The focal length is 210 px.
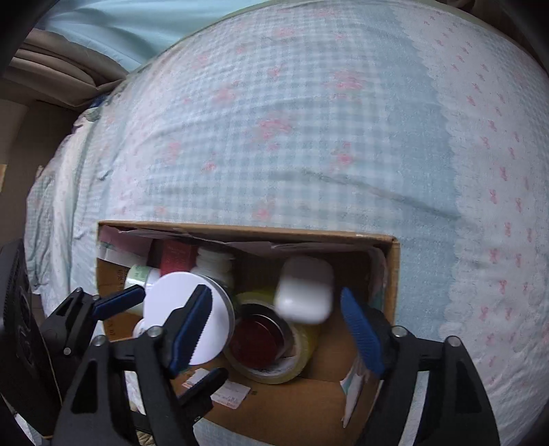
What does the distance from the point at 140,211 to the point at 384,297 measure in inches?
14.37

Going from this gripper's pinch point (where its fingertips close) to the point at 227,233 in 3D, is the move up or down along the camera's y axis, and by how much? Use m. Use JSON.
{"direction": "up", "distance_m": 0.037}

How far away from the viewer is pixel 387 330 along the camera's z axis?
0.235 feet

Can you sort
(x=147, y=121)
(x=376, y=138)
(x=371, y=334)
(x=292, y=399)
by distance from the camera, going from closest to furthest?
(x=371, y=334), (x=292, y=399), (x=376, y=138), (x=147, y=121)

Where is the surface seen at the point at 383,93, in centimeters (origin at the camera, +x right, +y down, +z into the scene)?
(12.1, -15.8, 17.2)

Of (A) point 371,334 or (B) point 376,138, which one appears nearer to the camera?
(A) point 371,334

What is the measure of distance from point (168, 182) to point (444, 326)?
1.297ft

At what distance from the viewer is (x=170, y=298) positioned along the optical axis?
0.14 metres

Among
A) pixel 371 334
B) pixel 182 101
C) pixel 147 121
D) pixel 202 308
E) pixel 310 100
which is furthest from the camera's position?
pixel 147 121

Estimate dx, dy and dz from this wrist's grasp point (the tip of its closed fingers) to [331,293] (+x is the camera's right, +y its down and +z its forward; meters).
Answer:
(0.043, 0.009, 0.026)

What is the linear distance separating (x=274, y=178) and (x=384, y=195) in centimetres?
11.3

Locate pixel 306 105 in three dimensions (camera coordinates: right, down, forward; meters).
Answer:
(0.036, -0.148, 0.206)

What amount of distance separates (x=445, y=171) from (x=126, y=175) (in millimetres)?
514

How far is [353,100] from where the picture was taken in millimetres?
186

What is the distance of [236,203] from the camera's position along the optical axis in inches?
9.12

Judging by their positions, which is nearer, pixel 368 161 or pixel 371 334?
pixel 371 334

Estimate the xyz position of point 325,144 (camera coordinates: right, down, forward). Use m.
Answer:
(0.052, -0.092, 0.196)

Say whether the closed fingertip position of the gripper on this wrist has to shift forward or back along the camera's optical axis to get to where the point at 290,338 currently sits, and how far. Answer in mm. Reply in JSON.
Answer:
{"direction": "forward", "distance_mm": 36}

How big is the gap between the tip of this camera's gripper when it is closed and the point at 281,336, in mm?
65

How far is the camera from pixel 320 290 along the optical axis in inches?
6.13

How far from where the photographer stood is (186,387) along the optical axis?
6.07 inches

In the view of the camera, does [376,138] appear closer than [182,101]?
Yes

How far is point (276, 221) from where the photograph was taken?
0.697ft

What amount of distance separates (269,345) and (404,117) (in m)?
0.26

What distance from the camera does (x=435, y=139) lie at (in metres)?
0.15

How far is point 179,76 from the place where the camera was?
0.31 meters

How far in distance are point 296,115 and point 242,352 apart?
256 millimetres
